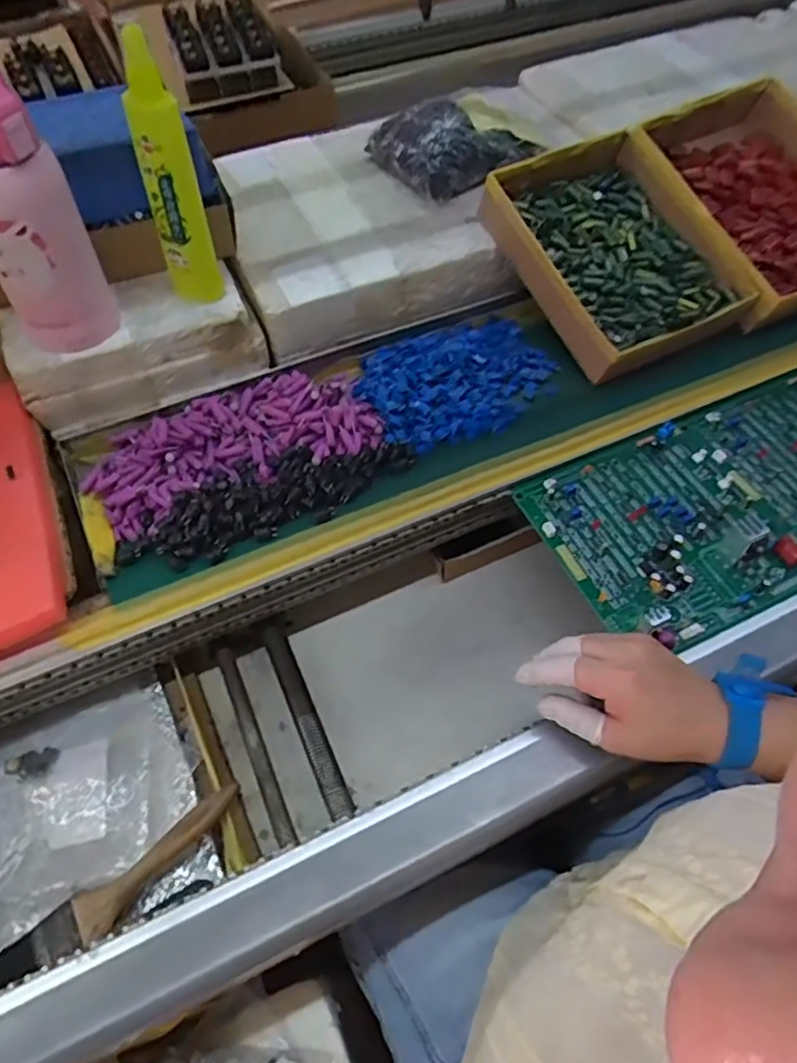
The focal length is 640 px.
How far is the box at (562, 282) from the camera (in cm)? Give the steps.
Edge pixels: (543, 153), (679, 350)
True span ≈ 24.1 cm
Span in the image = √((679 - 543)² + (350 - 153)²) = 239 px
Distance from the camera = focal length × true span / span in the image = 640 × 24.1 / 239 = 64.5 cm
